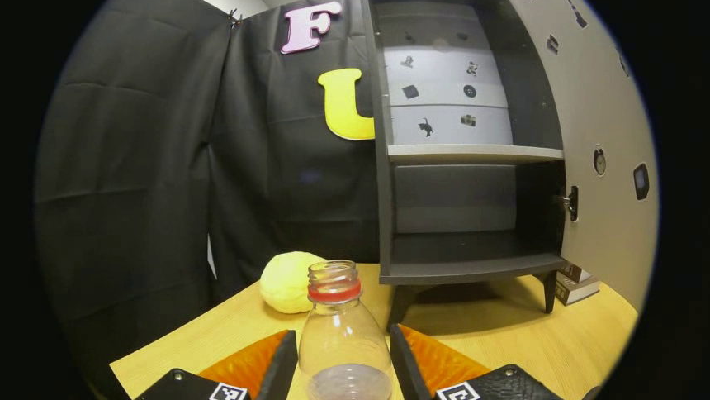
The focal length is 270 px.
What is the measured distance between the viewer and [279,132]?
3.070ft

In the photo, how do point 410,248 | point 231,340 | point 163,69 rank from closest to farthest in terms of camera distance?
point 231,340 → point 410,248 → point 163,69

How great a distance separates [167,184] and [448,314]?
1.05 meters

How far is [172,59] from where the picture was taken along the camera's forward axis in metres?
0.81

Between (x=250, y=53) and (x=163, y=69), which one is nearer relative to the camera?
(x=163, y=69)

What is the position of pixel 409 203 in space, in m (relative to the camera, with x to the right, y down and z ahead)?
(0.146, 0.011, 0.688)

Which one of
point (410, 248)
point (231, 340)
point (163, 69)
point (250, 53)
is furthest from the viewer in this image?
point (250, 53)

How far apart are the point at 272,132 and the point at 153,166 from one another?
0.50m

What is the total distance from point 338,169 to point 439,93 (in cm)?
43.8

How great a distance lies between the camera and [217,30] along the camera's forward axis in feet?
3.43

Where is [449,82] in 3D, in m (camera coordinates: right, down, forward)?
(0.269, -0.375, 0.636)

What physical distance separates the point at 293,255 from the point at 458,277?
36.7 centimetres

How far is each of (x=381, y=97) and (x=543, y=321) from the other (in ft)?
1.84

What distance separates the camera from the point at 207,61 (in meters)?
1.02

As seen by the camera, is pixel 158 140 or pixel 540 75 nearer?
pixel 540 75

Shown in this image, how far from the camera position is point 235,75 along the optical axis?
104.6 cm

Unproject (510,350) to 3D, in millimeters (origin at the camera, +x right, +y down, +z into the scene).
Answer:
(258, 274, 303)

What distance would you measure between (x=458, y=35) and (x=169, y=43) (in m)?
1.22

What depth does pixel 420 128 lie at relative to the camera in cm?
66.8

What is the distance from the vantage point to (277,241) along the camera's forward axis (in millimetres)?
989

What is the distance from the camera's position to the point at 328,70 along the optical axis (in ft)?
2.98

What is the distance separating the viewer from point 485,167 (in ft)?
2.12

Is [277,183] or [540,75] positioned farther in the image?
[277,183]
